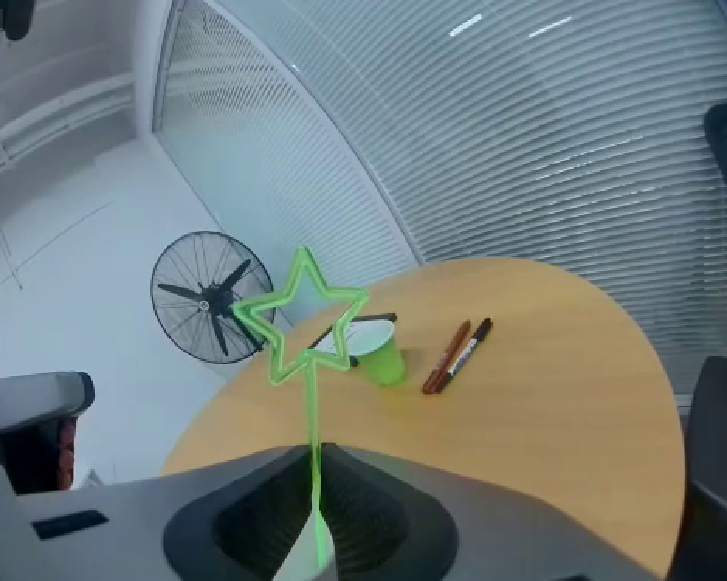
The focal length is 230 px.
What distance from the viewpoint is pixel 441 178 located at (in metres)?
0.657

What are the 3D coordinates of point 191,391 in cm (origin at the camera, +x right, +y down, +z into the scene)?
(-112.7, 64.8, 118.8)

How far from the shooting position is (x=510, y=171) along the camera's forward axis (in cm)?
54.7

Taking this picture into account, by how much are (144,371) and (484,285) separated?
70.11 inches

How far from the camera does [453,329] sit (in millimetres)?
373

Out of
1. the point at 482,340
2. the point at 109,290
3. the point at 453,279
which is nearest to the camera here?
the point at 482,340

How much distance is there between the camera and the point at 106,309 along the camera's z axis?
0.952 metres

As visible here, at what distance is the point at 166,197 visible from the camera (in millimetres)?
1261

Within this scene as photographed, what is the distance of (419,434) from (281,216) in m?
1.072

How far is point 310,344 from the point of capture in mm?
609

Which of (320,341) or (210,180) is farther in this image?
(210,180)

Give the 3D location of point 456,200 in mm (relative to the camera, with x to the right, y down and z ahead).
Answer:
(270, -260, 668)

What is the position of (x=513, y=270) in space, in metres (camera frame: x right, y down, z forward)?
(0.288, -0.045, 0.431)

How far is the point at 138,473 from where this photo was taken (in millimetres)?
810

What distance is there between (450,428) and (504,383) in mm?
79

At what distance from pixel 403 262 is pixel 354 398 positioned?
0.625 m

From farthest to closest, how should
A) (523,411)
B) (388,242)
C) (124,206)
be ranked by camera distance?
1. (124,206)
2. (388,242)
3. (523,411)

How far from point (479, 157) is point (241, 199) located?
3.603ft

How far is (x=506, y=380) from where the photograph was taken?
0.239 m

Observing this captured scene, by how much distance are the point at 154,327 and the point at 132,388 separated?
0.436 metres

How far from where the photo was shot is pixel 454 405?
0.799 feet

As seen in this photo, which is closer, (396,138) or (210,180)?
(396,138)

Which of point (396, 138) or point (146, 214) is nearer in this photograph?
point (396, 138)
